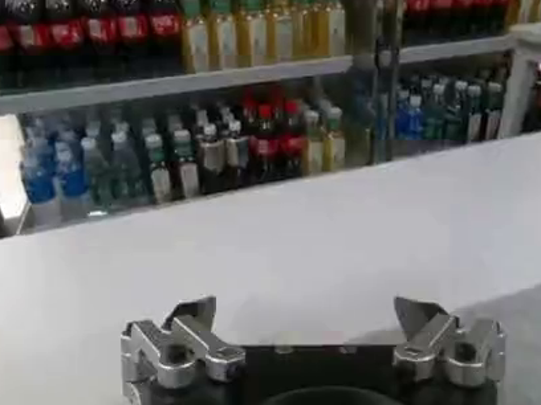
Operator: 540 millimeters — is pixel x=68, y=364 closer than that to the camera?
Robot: yep
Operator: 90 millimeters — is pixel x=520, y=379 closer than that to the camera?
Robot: nope
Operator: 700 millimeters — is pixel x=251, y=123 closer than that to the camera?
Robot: nope
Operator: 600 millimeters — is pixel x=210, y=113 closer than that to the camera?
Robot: nope
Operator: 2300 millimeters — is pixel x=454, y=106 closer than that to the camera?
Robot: yep
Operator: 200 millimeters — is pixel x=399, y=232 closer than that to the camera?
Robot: nope
